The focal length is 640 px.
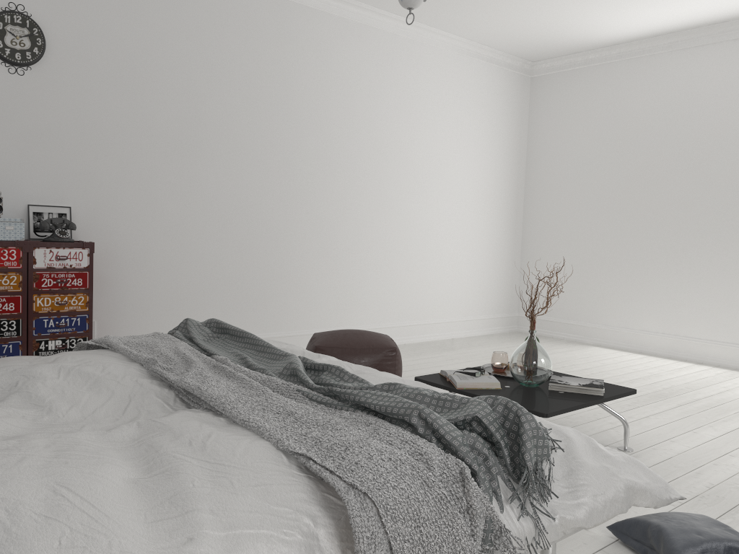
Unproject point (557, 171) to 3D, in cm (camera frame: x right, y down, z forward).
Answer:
(205, -115, 698)

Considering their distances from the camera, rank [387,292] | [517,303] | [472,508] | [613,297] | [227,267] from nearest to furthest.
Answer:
[472,508] → [227,267] → [387,292] → [613,297] → [517,303]

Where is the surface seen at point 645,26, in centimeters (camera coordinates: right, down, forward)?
(250, -227, 579)

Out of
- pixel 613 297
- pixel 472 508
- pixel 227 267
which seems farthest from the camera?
pixel 613 297

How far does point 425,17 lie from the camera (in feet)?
19.0

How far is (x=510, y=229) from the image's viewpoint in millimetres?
7206

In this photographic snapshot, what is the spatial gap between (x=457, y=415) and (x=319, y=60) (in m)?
4.32

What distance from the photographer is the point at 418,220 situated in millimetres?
6254

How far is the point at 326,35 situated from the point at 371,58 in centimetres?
51

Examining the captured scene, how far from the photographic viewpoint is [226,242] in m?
4.92

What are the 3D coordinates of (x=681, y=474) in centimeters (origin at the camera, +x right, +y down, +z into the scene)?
(145, 92, 297)

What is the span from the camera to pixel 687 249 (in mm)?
5953

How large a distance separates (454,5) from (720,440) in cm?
394

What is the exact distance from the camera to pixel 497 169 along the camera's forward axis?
6.98m

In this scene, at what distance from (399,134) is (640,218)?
2.52 meters

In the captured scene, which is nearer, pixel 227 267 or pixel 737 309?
pixel 227 267

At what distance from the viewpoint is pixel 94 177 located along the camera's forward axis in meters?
4.25

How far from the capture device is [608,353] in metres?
6.13

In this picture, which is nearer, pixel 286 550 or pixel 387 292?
pixel 286 550

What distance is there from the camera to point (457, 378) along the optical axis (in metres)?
3.21

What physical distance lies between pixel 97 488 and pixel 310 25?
187 inches

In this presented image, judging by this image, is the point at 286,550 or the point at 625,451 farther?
the point at 625,451

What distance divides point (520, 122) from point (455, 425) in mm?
6098
